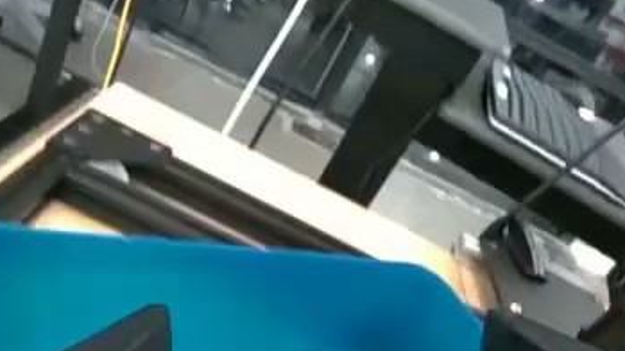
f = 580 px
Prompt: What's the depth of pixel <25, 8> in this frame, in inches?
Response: 97.0 in

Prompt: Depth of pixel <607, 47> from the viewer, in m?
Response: 3.138 m

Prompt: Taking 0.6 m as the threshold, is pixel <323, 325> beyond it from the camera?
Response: No

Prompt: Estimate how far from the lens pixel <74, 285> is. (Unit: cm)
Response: 20.9 cm

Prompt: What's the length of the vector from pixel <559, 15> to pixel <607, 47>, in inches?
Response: 12.0 in

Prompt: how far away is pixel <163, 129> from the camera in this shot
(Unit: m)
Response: 0.446 m

